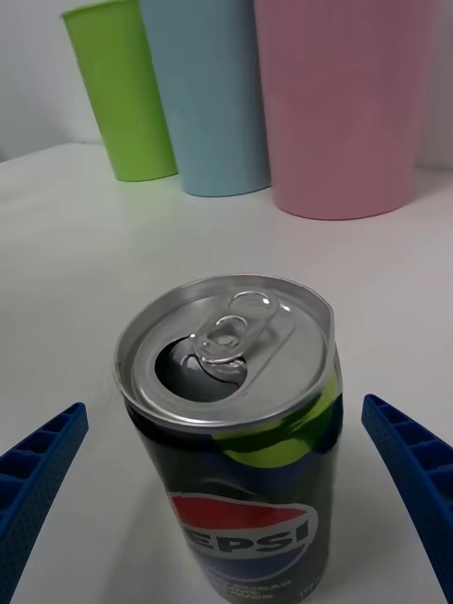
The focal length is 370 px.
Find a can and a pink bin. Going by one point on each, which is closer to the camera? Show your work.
Can: pixel (241, 410), depth ≈ 7.0 cm
Pink bin: pixel (344, 106), depth ≈ 30.6 cm
Depths: 7.0 < 30.6
Answer: can
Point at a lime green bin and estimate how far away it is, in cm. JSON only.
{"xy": [112, 51], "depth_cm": 47.7}
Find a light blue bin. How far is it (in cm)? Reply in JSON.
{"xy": [207, 68], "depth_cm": 38.5}
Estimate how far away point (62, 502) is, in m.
0.17
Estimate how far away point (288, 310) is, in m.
0.09
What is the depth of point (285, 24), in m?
0.29
